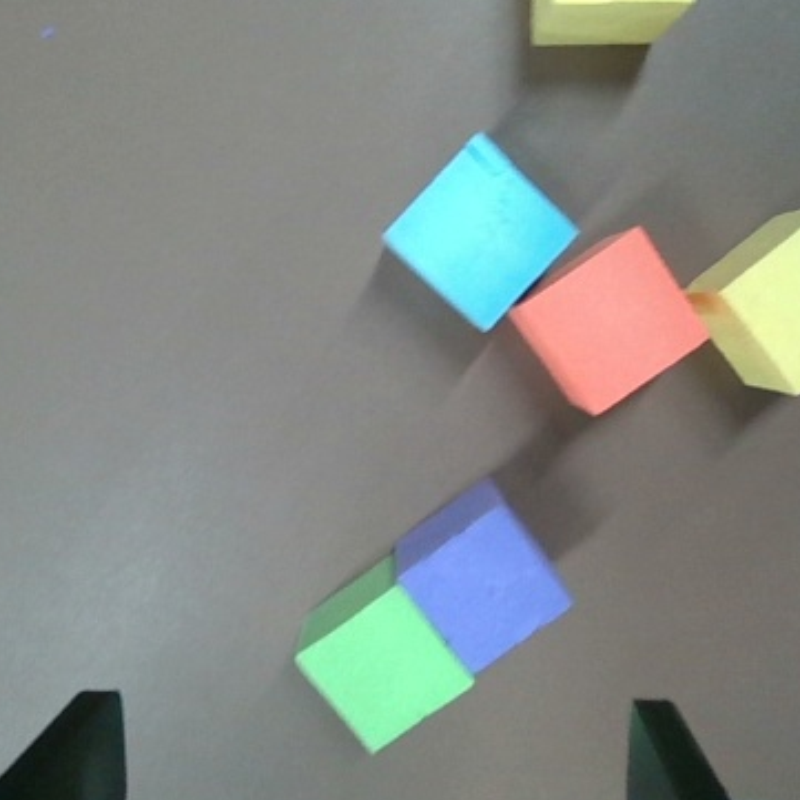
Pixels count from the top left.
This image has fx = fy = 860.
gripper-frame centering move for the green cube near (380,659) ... Left: 1.4 centimeters and down: 6.7 centimeters.
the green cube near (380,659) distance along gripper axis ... 22.4 centimeters.
